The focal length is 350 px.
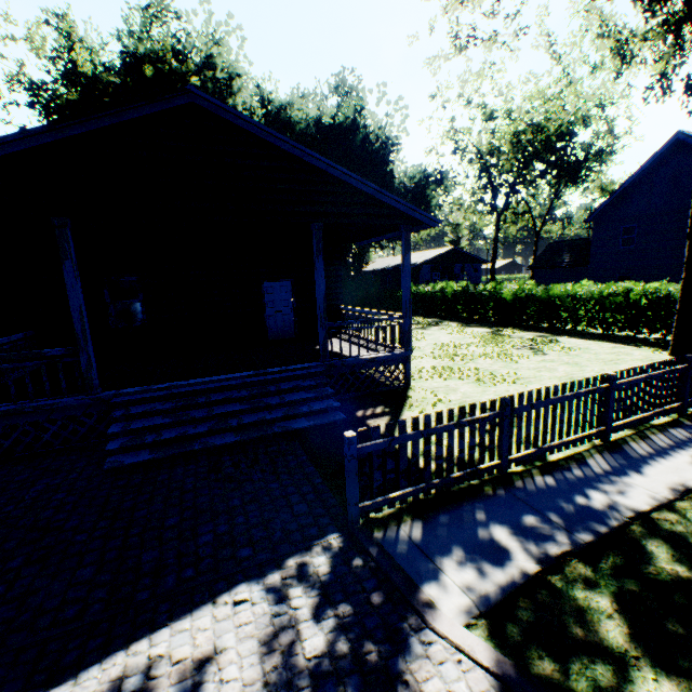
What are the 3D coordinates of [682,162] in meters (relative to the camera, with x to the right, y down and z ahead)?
(21.49, -11.69, 22.08)

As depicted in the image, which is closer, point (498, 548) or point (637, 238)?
point (498, 548)

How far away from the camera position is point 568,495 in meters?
4.70

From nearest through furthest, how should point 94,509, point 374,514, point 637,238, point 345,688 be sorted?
1. point 345,688
2. point 374,514
3. point 94,509
4. point 637,238

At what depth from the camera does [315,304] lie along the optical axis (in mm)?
13719

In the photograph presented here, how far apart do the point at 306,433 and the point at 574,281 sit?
30.7m

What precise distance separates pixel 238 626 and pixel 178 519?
2034 millimetres

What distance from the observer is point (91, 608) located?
3471 mm

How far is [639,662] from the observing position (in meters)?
2.68

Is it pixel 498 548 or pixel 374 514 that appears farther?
pixel 374 514

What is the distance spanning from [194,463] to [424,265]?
41.7 metres

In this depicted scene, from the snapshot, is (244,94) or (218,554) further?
(244,94)

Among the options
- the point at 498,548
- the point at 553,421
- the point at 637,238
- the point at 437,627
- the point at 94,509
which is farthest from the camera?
the point at 637,238

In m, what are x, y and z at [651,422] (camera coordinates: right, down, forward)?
(6.19, 1.54, 7.01)

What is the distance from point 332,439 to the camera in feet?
22.7

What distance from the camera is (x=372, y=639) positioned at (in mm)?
2988

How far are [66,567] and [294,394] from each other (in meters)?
4.73

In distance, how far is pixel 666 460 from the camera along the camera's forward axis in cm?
545

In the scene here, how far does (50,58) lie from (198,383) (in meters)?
32.8

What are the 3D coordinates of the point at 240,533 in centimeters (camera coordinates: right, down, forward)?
(-134, 239, 441)

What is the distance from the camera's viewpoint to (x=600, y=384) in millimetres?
6043

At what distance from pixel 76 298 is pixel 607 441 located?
1020cm

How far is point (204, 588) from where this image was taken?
11.9ft
